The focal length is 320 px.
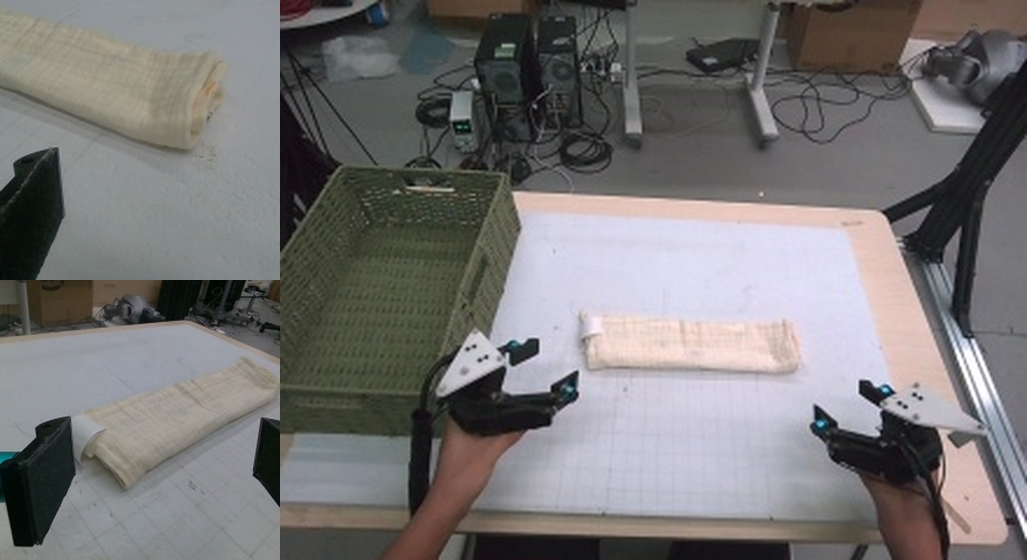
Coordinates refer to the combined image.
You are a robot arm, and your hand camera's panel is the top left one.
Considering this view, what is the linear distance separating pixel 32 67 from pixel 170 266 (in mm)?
171

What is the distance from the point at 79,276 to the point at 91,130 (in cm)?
10.0

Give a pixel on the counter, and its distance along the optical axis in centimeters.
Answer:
[276, 88], 25.3 centimeters

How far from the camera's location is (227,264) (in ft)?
0.49

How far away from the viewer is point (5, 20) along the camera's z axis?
0.947 ft

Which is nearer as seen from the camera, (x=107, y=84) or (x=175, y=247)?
(x=175, y=247)

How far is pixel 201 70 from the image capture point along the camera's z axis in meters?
0.21

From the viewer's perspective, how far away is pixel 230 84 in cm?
25.7

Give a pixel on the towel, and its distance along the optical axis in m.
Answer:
[52,69], 0.238 m

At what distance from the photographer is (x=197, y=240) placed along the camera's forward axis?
0.16 meters

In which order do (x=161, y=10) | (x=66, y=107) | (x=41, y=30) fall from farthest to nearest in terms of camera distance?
(x=161, y=10) > (x=41, y=30) > (x=66, y=107)

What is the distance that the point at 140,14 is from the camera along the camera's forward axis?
1.157ft

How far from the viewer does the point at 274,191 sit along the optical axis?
0.593ft

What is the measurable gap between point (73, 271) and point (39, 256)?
0.240 feet

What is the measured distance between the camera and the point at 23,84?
9.22 inches

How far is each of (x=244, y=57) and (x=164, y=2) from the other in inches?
5.42

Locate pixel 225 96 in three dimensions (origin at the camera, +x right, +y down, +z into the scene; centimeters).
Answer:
(6.5, -3.3, 24.5)

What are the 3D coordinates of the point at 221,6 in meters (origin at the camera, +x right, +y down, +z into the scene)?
(0.091, -0.148, 0.366)

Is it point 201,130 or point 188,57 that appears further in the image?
point 188,57
